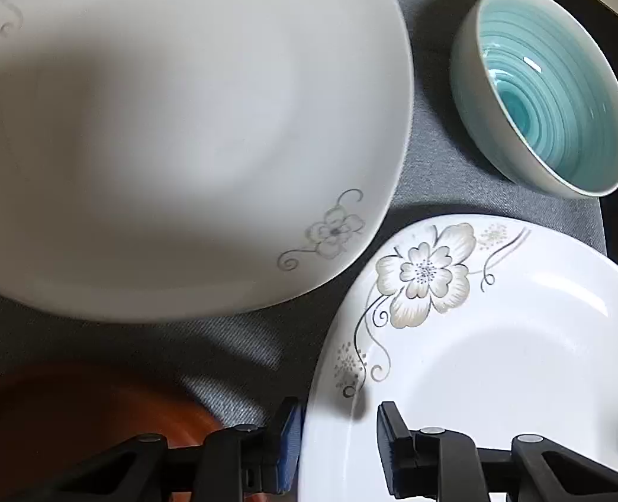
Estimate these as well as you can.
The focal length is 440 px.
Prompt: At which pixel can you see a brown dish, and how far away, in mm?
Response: <69, 431>, 145 mm

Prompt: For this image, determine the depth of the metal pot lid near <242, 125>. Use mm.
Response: Not in frame.

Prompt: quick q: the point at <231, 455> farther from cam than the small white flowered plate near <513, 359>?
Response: No.

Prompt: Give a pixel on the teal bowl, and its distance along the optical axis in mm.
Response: <542, 93>, 234 mm

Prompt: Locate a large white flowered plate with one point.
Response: <164, 110>

